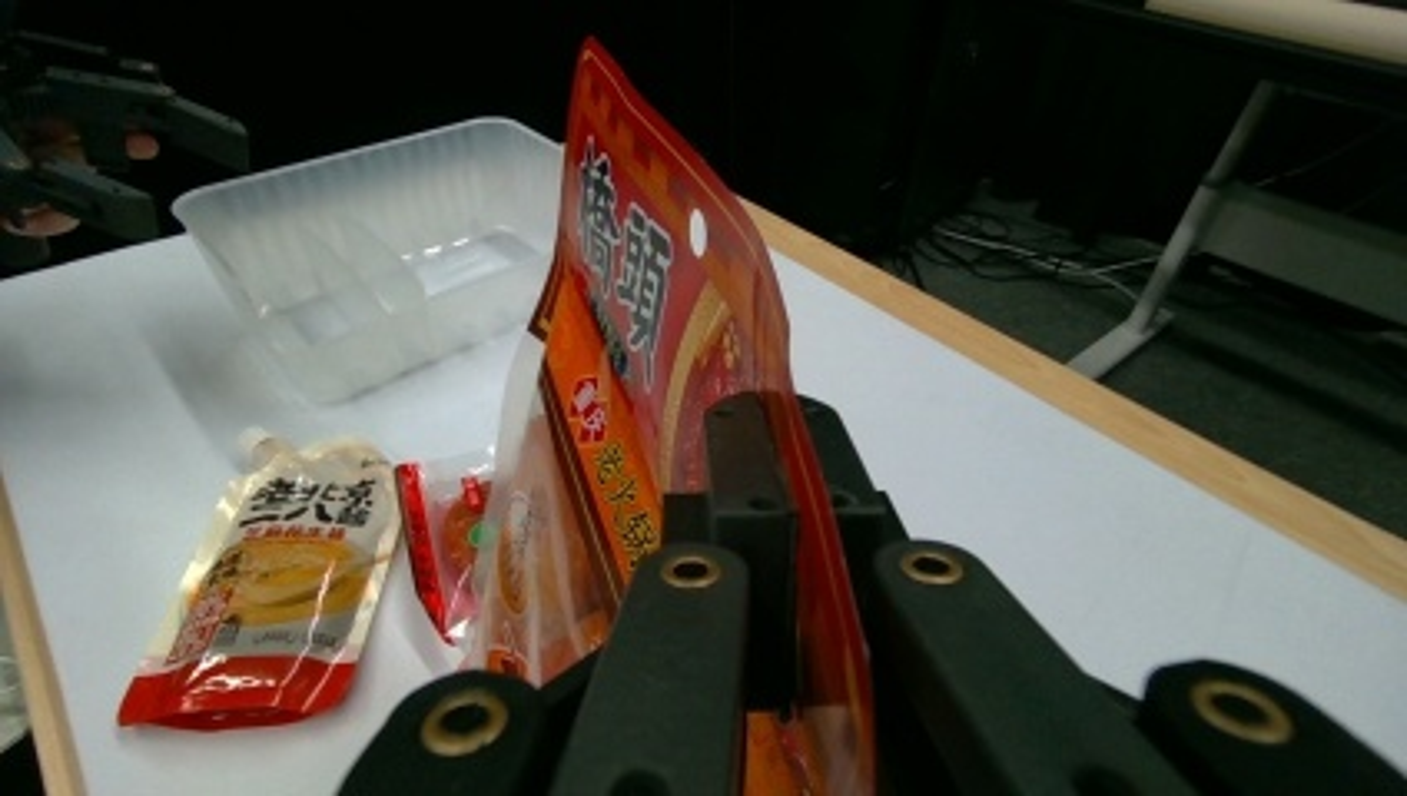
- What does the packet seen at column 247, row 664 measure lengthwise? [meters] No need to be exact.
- It's 0.16 m long.
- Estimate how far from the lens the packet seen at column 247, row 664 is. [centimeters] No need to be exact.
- The camera is 29 cm from the packet seen at column 247, row 664.
